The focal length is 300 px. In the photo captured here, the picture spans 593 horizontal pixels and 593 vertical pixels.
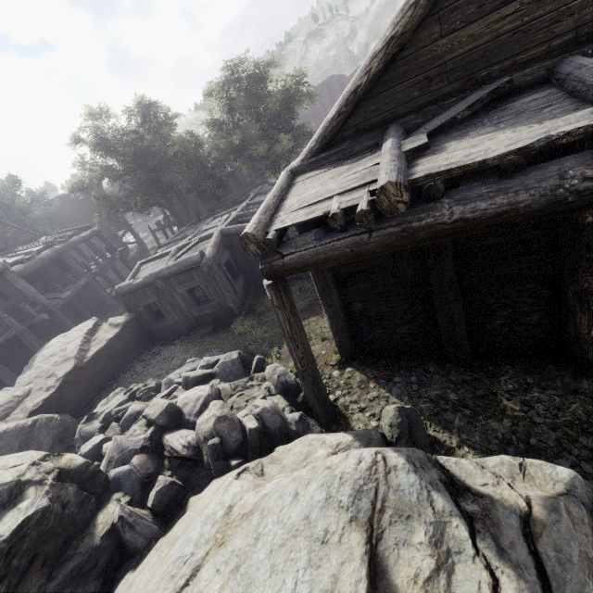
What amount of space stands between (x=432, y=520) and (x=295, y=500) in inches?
61.4

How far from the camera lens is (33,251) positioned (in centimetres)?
1623

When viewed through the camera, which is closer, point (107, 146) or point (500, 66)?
point (500, 66)

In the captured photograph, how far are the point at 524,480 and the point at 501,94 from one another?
5262mm

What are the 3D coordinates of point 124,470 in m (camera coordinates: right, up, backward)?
(-3.39, -3.42, -5.84)

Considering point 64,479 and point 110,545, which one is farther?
point 64,479

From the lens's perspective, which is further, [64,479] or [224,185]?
[224,185]

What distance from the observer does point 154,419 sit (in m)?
6.59

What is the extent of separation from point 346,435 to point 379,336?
3080 millimetres

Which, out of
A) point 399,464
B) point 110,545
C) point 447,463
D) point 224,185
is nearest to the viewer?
point 399,464

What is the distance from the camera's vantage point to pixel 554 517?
3.19 meters

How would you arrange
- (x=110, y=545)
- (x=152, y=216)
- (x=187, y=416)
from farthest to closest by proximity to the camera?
(x=152, y=216)
(x=187, y=416)
(x=110, y=545)

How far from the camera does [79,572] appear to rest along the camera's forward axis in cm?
443

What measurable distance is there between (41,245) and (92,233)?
5.71m

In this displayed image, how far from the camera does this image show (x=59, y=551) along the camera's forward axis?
178 inches

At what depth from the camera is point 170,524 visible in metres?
5.13

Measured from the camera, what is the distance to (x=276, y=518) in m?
3.61

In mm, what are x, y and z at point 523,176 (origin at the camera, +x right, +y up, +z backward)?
(2406, 1274, -3148)

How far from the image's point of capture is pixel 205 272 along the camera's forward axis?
38.0ft

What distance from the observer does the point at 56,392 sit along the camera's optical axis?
31.0ft

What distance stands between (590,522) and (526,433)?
2.04 meters

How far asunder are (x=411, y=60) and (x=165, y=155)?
23.6 meters

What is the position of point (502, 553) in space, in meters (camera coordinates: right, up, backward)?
(2.07, -2.58, -2.98)
